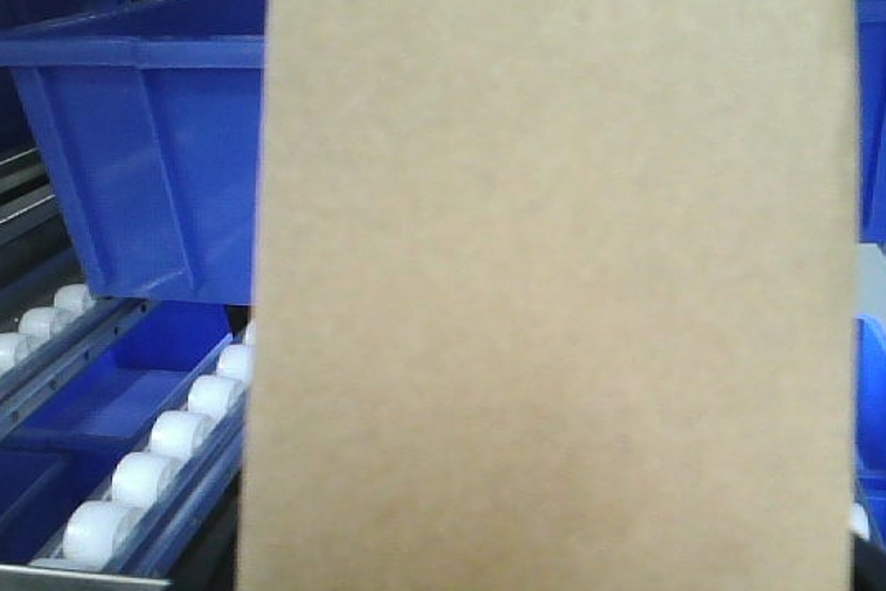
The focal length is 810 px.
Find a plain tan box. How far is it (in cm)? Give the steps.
Position in the image: (548, 355)
Opposite edges: (257, 347), (852, 359)
Span in the image = √((852 - 257)² + (359 - 347)²) = 595 px
Real span ≈ 5.4 cm
Depth = focal length · real span / span in the image = 810 · 5.4 / 595 = 7.4 cm
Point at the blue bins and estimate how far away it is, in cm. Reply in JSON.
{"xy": [146, 156], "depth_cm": 49.4}
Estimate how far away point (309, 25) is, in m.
0.07
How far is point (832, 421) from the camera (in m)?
0.07
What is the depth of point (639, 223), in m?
0.07
